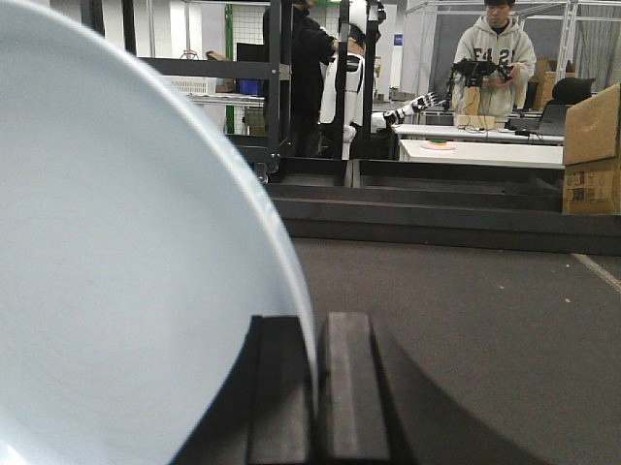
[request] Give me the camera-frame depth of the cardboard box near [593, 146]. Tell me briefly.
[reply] Somewhere near 1.017m.
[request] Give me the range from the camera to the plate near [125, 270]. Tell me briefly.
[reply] Close to 0.144m.
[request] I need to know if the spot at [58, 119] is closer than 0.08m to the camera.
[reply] no
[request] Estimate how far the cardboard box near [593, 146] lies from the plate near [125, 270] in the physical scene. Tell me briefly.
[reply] Somewhere around 1.101m.
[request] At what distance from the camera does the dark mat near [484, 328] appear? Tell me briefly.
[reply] About 0.691m from the camera.
